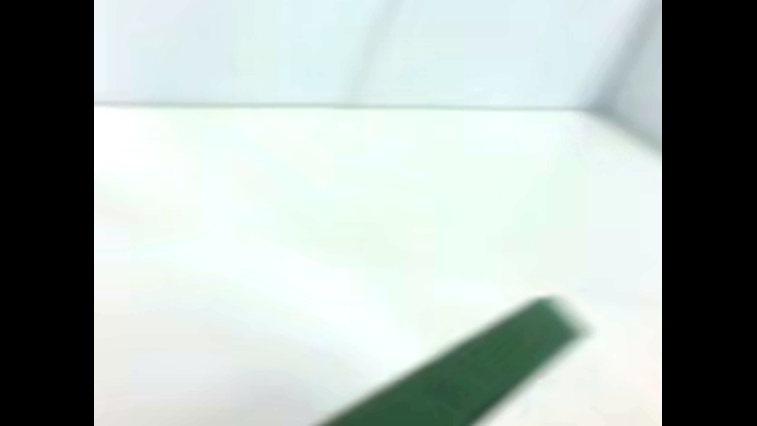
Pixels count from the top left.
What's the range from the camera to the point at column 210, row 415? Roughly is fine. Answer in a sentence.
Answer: The distance between the camera and the point at column 210, row 415 comes out to 30 centimeters.
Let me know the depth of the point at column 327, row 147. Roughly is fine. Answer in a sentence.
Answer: The point at column 327, row 147 has a depth from the camera of 55 centimeters.
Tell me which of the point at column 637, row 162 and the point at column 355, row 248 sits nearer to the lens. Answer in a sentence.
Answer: Looking at the point at column 637, row 162 and the point at column 355, row 248, what sits nearer the lens is the point at column 355, row 248.
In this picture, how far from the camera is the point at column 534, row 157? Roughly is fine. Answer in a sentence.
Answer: The distance from the camera to the point at column 534, row 157 is 70 centimeters.
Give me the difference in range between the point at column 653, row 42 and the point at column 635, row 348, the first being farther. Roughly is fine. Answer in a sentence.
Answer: Relative to the point at column 635, row 348, the point at column 653, row 42 is further back by 42 centimeters.
